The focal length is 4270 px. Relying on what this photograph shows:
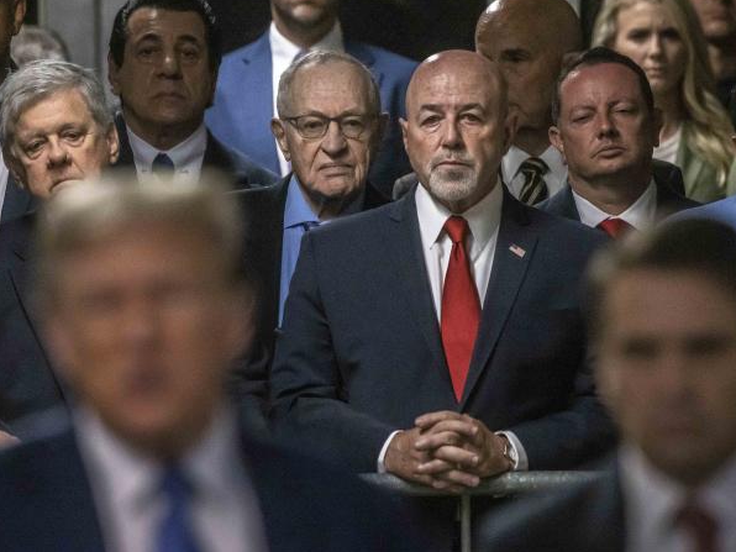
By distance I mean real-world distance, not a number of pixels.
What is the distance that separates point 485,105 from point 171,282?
20.8 feet

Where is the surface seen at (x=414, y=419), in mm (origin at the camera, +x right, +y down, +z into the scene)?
(109, 336, 10023)

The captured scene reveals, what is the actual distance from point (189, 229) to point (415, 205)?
580 cm

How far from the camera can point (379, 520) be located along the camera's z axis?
5.19 meters

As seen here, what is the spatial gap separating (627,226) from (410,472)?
7.86 feet

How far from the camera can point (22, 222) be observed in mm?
11095

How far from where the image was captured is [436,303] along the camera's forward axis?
10.4 meters

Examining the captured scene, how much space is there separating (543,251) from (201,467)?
5584 millimetres

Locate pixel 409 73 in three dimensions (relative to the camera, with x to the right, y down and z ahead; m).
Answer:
(0.14, -0.69, 14.48)

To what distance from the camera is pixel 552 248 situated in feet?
34.3

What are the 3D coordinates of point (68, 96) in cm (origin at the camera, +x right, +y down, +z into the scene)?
(-79, -47, 1123)

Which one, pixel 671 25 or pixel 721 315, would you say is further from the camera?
pixel 671 25

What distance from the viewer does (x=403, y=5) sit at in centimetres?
1620

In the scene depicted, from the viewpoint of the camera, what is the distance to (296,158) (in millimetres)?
12102

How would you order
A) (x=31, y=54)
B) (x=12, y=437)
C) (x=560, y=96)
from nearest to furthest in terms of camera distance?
(x=12, y=437) < (x=560, y=96) < (x=31, y=54)

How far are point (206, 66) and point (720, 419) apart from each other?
8.39 metres

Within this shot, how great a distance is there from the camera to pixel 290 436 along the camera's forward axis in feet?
33.0

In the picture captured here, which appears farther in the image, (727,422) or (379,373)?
(379,373)

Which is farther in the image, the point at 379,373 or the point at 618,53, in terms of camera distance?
the point at 618,53

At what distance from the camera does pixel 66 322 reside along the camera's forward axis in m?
4.80

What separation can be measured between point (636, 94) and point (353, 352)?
6.68 feet

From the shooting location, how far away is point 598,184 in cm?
1193

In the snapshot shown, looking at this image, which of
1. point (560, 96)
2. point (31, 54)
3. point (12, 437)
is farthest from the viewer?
point (31, 54)
